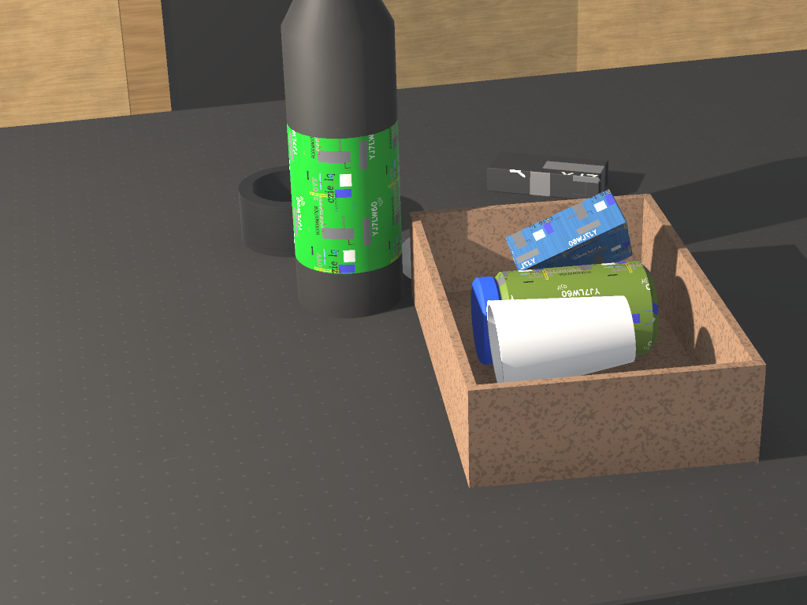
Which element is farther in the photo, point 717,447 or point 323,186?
point 323,186

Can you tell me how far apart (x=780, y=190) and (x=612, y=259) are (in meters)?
0.33

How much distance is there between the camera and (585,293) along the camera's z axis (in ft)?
3.98

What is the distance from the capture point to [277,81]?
2.88 m

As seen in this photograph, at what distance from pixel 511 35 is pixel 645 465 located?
2.82 metres

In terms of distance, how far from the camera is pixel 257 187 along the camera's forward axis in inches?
58.58

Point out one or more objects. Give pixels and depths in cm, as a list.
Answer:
- box (574, 236): 123.8 cm

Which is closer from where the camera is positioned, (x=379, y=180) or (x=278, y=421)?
(x=278, y=421)

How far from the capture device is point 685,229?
58.07 inches

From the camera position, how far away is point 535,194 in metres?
1.55

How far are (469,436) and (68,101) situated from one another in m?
2.76

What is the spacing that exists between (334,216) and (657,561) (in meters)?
0.41

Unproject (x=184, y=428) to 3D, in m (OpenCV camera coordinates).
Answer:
(-0.157, 0.091, 1.187)

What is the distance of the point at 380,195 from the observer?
1301mm

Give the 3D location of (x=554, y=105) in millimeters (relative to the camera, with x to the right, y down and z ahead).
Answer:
(163, -213, 1780)

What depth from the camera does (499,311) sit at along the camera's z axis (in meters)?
1.15

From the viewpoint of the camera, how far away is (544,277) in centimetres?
122.3

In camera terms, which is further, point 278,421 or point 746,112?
point 746,112
